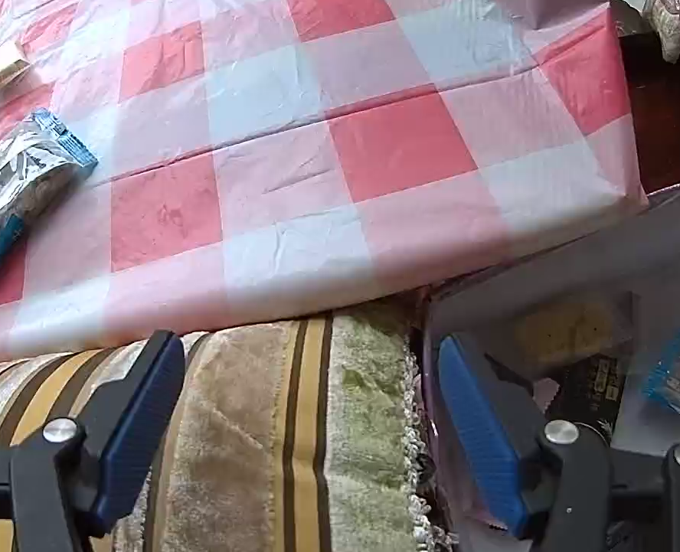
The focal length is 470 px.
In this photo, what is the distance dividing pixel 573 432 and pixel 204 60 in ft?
0.833

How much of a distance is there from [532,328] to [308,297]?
169 mm

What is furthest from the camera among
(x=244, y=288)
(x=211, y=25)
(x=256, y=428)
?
(x=211, y=25)

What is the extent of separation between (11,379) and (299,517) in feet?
0.380

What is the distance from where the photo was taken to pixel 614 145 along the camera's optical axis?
0.183 metres

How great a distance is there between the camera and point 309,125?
0.213 meters

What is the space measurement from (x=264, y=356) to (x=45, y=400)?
77 millimetres

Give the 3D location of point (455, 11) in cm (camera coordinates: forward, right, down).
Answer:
(22.8, 6.7, -14.5)

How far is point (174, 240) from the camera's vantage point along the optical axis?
0.198m

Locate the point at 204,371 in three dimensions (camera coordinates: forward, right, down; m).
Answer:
(0.146, -0.043, 0.032)

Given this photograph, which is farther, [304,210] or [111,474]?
[304,210]

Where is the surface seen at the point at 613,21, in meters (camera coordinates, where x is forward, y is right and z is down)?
(0.186, 0.143, -0.123)

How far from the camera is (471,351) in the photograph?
113 millimetres

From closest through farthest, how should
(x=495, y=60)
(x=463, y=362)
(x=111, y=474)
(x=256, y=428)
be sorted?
(x=111, y=474), (x=463, y=362), (x=256, y=428), (x=495, y=60)

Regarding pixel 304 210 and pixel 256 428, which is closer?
pixel 256 428

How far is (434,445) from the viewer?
17.9cm

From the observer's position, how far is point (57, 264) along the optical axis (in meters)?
0.202

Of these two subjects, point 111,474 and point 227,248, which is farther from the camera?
point 227,248

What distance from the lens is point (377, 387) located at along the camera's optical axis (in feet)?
0.534

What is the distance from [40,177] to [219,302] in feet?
0.411

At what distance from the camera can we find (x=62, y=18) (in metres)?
0.296

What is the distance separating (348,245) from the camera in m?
0.185
